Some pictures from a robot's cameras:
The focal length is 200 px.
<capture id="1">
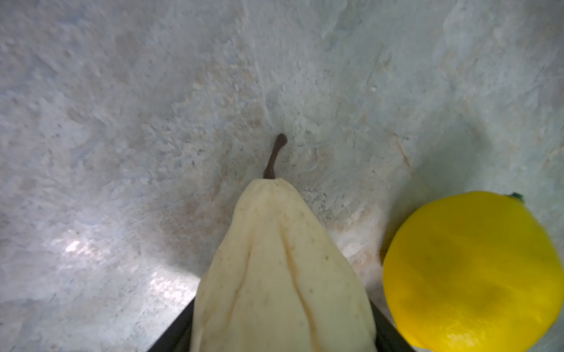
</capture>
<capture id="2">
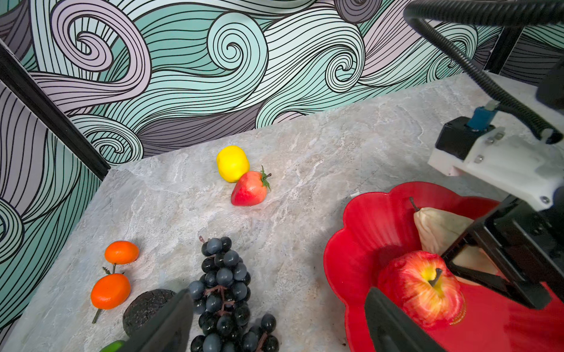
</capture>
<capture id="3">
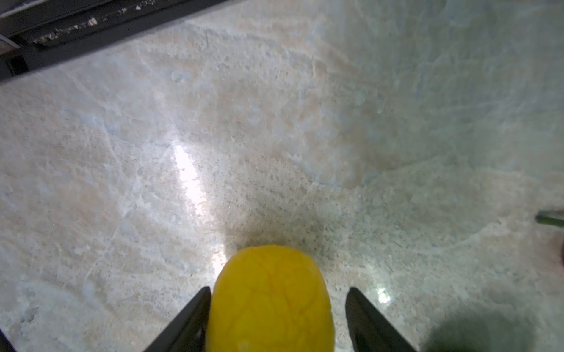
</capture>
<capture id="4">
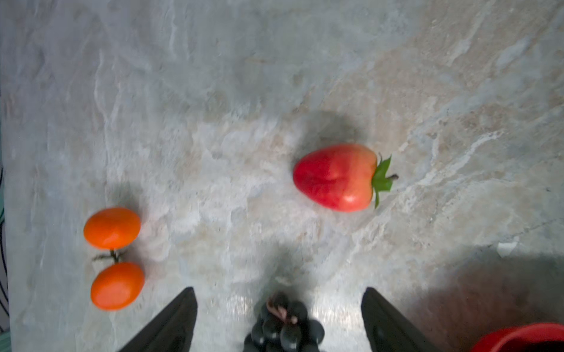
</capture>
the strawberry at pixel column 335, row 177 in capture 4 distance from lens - 6.7 in
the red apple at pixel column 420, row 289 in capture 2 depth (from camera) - 7.5 in
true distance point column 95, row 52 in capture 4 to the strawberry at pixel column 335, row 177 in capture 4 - 11.6 in
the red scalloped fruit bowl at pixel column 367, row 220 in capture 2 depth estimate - 11.1 in
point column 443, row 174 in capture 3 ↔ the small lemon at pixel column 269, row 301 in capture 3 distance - 4.0 in
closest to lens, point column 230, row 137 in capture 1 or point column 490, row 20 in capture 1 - Point column 230, row 137 in capture 1
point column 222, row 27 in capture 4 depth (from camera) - 8.5 in
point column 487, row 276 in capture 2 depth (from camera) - 7.4 in
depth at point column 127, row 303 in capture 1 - 3.6 in
